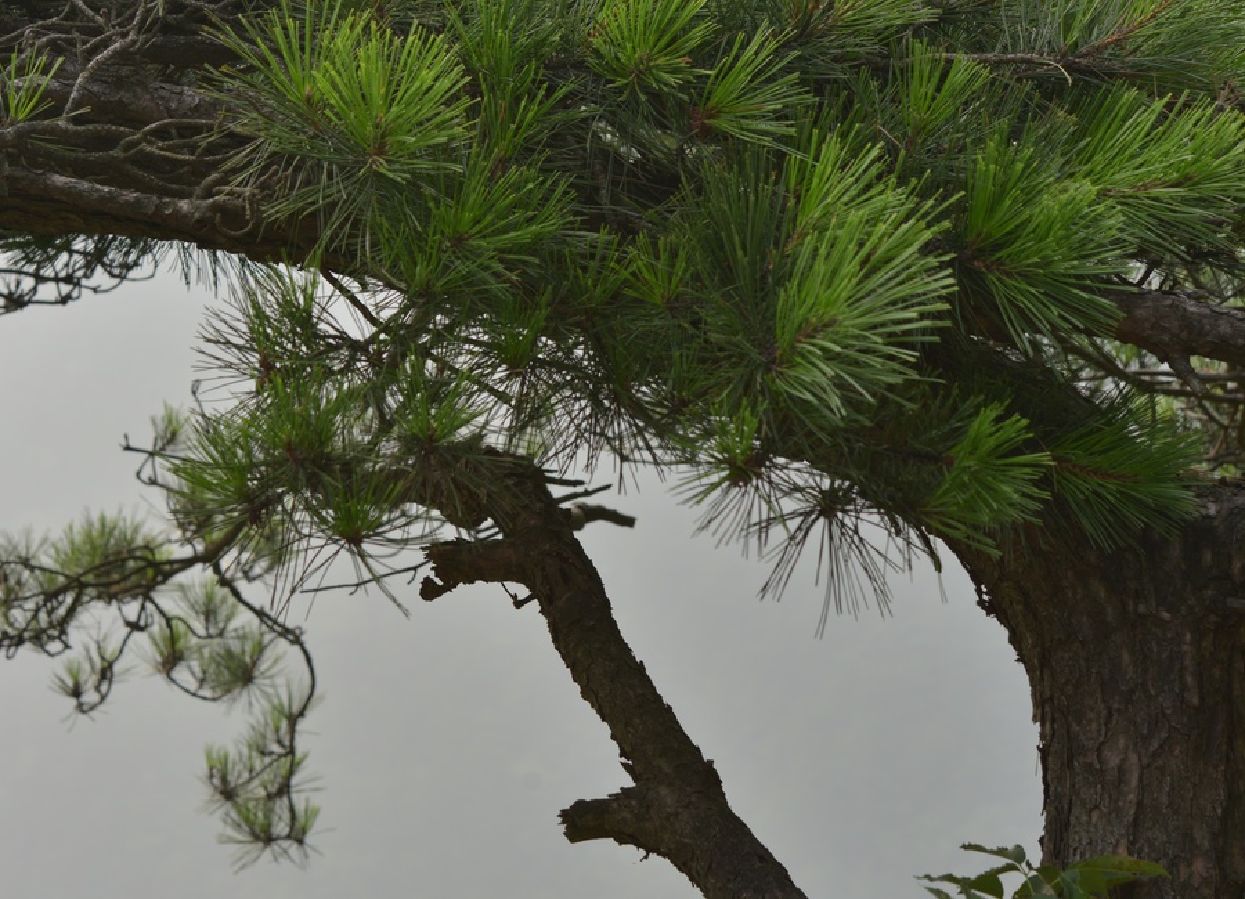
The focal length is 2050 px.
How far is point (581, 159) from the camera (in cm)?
131.2
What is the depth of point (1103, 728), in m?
1.460
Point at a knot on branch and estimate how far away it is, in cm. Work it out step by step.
Position in the image: (472, 564)
Opposite edges: (421, 581), (527, 556)
Size in pixels = √((527 - 421)² + (581 - 556)²) = 109 px
Actual size ≈ 8.5 cm
Depth = focal length × actual size / size in pixels = 2050 × 8.5 / 109 = 159.9 cm
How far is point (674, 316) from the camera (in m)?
1.196
